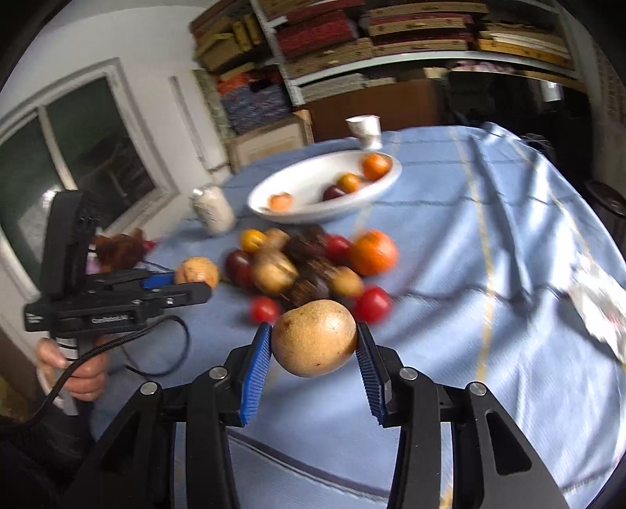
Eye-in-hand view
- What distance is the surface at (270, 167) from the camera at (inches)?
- 27.2 inches.
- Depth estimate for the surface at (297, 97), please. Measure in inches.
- About 49.7 inches.
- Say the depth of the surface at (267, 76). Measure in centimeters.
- Around 138.8 centimeters.
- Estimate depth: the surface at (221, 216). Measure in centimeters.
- The surface at (221, 216) sits about 41.0 centimeters away.
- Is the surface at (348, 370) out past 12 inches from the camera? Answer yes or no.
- no
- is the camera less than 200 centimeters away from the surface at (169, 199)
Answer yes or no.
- yes
